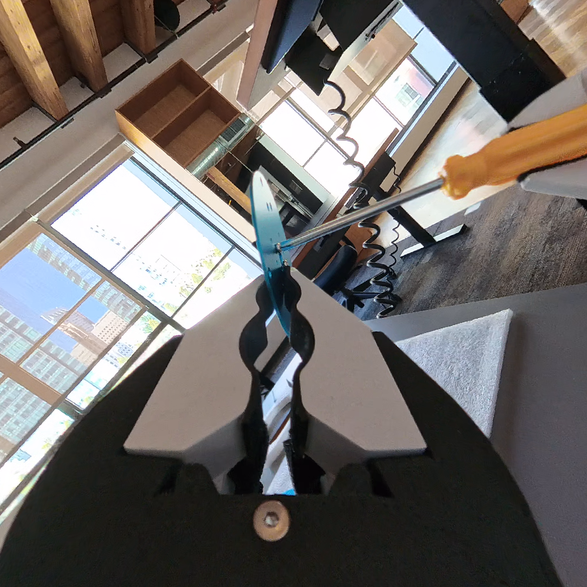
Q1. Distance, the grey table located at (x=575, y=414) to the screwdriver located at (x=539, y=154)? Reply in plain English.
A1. I'd say 16.1 centimetres.

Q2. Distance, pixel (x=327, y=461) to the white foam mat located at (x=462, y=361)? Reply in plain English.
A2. I'd say 26.3 centimetres.

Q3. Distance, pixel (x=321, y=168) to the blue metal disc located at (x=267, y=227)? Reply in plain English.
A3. I'd say 474.7 centimetres.

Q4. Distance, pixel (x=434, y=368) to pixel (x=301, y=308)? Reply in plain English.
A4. I'd say 25.6 centimetres.

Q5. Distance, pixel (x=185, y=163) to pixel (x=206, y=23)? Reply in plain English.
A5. I'd say 207.3 centimetres.

